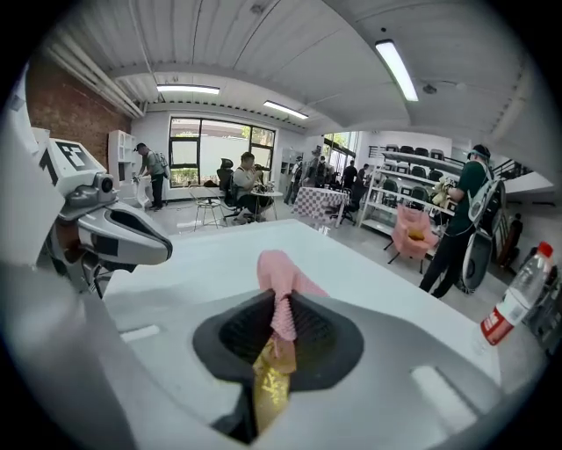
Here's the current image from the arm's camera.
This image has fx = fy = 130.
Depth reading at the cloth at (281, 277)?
About 0.11 meters
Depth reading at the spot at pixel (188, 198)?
About 3.55 meters
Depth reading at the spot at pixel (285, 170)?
About 4.56 meters
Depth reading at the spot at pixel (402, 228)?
About 1.57 meters
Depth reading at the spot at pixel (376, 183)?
About 2.77 meters
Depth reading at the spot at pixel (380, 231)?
About 2.88 meters
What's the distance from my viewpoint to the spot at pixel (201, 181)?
About 3.83 meters
